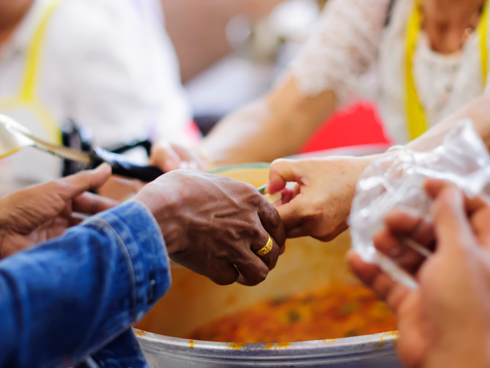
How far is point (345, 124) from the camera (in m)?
1.633
